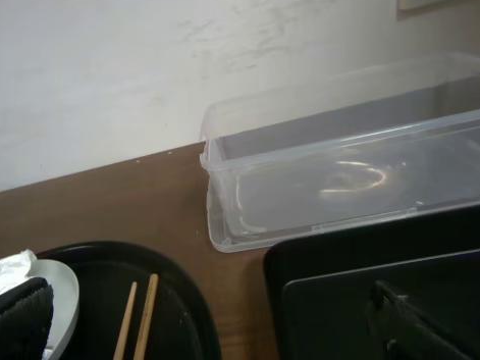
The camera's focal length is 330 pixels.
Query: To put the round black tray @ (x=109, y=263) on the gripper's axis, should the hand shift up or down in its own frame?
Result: down
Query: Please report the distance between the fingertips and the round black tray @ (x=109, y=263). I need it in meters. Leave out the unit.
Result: 0.312
